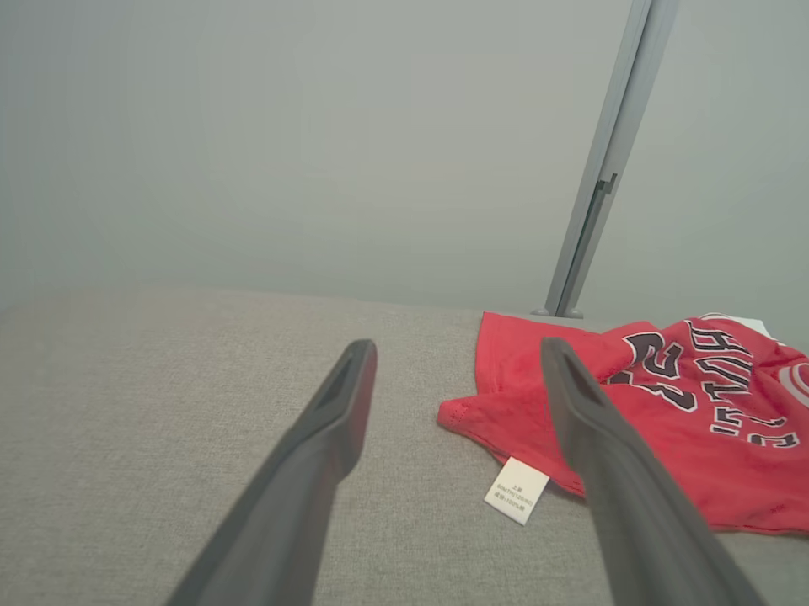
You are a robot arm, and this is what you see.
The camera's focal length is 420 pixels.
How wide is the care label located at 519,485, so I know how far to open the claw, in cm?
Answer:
2.4cm
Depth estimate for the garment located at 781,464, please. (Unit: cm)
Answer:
27.9cm
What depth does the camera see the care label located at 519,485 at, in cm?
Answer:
23.5cm
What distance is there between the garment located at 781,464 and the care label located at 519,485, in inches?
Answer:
7.5in
